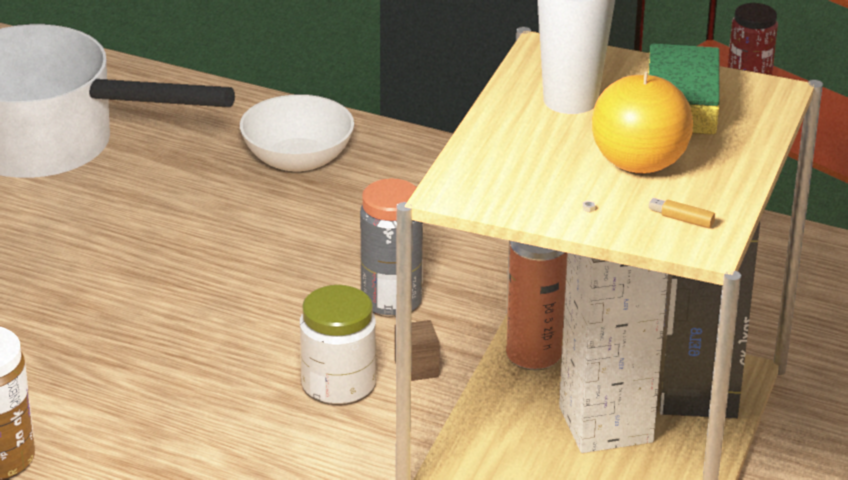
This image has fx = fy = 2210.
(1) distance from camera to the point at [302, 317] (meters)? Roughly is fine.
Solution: 2.0 m.
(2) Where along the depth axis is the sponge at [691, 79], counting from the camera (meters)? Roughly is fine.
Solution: 1.9 m.
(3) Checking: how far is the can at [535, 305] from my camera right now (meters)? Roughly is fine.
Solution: 2.0 m.
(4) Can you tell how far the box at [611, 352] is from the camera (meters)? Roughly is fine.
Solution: 1.9 m.
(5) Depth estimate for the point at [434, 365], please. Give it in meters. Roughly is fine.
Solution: 2.1 m.
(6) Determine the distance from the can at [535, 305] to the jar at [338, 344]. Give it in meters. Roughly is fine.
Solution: 0.2 m.
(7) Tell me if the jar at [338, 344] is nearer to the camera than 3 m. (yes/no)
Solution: Yes.
